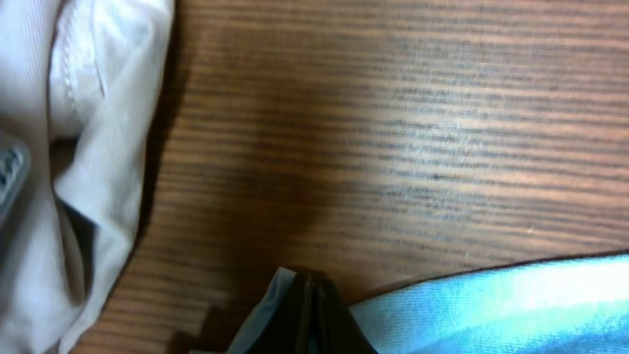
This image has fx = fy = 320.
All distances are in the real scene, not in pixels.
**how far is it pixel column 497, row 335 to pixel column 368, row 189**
5.8 cm

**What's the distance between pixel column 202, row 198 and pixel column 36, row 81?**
4.8 cm

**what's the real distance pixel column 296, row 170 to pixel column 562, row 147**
7.6 cm

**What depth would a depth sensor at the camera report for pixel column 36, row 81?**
7.0 cm

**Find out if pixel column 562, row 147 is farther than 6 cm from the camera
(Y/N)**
Y

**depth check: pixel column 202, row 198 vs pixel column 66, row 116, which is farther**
Pixel column 202, row 198

